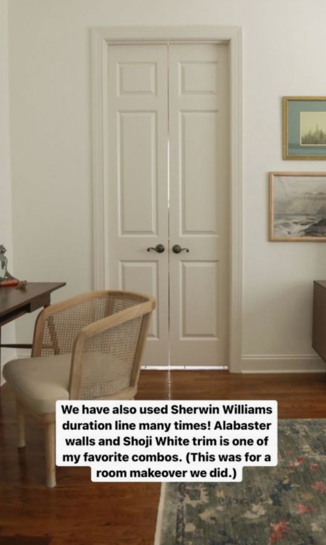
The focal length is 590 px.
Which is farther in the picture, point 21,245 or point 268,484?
point 21,245

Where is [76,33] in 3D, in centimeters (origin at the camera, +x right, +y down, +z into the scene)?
(-64, -177, 434)

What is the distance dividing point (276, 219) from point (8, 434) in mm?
2443

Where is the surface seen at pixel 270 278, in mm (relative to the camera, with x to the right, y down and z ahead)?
(819, 49, 4469)

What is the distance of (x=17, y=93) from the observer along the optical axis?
4379 millimetres

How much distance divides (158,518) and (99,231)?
8.19ft

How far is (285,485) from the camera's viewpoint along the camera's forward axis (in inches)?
104

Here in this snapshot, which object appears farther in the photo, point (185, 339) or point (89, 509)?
point (185, 339)

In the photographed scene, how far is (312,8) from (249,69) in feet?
2.08

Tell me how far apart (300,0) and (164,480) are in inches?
138

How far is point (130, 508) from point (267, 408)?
49.2 inches

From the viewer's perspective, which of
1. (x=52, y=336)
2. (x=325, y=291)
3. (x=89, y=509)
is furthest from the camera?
(x=325, y=291)

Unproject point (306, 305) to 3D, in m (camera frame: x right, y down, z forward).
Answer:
(1.10, 0.25, 4.48)

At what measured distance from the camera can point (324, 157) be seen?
14.3ft

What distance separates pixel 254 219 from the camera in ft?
14.5

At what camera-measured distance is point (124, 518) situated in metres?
2.39

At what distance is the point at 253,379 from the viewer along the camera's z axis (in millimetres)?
4336

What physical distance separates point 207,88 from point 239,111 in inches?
12.8

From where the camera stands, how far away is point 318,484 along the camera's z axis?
263cm

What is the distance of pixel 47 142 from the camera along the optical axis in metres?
4.42

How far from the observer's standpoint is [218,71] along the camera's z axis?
443 cm

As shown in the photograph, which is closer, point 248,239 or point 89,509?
point 89,509

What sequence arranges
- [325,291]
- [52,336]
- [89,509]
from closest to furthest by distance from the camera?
[89,509] < [52,336] < [325,291]
